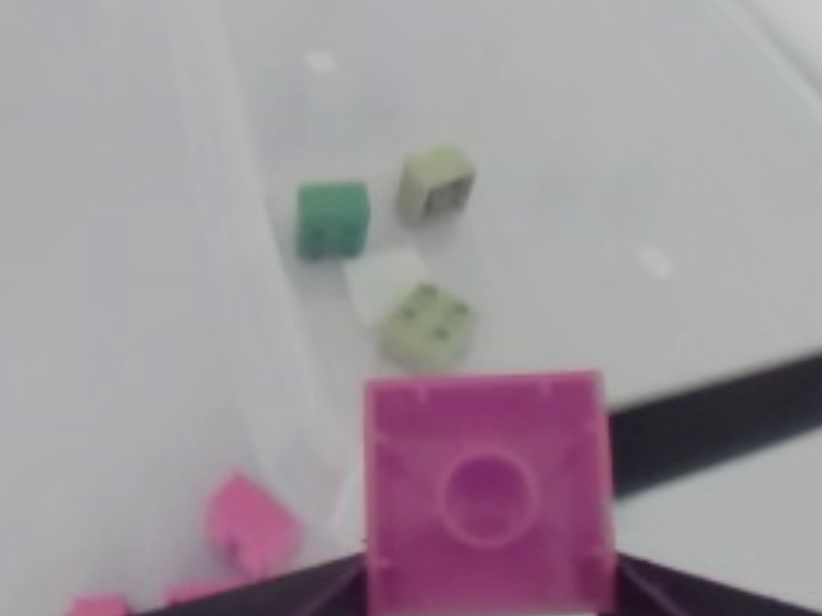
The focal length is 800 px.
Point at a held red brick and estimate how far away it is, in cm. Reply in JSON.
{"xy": [487, 488], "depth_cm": 9.7}
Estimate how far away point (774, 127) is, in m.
0.250
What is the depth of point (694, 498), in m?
0.351
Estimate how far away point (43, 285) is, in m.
0.324
